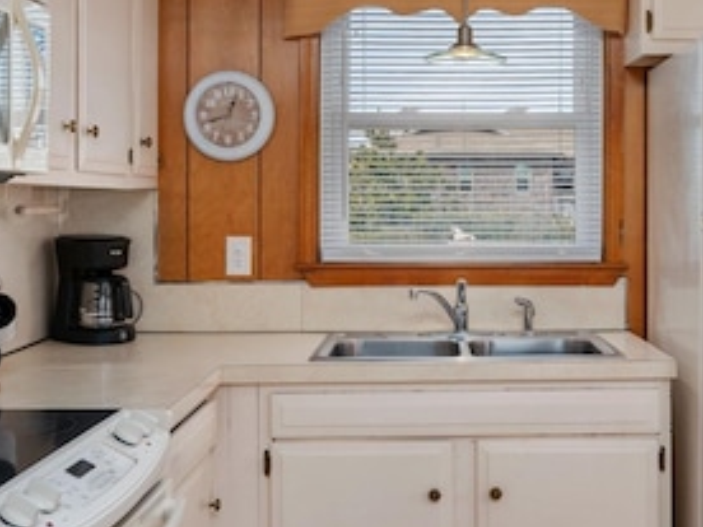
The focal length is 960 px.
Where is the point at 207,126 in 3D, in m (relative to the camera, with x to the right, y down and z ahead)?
(-0.46, -0.44, 3.10)

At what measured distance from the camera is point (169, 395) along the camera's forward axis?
2.13 m

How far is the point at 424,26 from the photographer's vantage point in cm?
306

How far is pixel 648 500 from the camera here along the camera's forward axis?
2495mm

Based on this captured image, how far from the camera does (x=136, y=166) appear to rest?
9.48ft

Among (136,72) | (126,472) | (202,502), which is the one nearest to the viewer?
(126,472)

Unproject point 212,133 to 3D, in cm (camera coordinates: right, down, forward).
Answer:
(-44, -42, 310)

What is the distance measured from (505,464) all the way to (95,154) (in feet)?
4.41

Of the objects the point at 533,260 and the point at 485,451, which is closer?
the point at 485,451

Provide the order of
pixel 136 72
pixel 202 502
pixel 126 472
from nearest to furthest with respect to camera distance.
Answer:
pixel 126 472
pixel 202 502
pixel 136 72

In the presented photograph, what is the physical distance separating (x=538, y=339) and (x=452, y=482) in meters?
0.62

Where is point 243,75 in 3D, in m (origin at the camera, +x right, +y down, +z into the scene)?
(-0.34, -0.61, 3.08)

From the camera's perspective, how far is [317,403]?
2534mm

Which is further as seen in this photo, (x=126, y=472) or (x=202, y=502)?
(x=202, y=502)

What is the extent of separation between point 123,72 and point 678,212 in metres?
1.62

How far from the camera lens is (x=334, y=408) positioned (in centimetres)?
253

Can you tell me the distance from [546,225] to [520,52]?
0.57 metres

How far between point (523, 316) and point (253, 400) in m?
0.95

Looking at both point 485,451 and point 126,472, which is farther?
point 485,451

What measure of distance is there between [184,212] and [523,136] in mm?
1121

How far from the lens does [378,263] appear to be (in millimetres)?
3073

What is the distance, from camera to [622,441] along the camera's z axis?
2.49 meters

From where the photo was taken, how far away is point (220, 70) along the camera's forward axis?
10.2 feet
